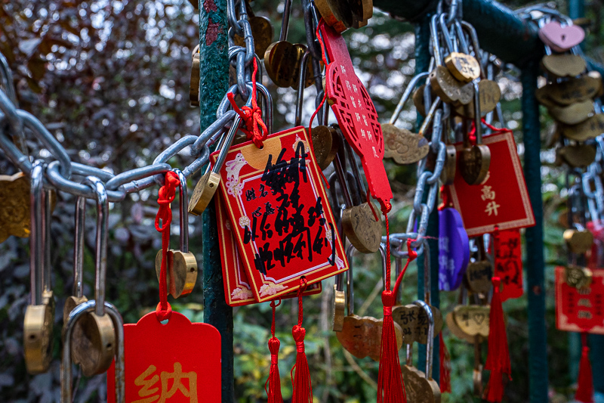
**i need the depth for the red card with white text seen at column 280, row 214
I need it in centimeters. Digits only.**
31.7

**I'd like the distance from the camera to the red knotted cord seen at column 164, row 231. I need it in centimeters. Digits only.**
29.4

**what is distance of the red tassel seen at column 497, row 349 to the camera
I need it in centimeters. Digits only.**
47.7

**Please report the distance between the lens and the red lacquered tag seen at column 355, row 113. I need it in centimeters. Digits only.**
33.9

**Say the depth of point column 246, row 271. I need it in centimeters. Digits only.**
31.0

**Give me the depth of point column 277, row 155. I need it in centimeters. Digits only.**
32.1

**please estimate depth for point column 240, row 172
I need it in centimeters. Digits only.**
31.5

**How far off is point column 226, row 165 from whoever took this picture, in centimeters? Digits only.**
31.5

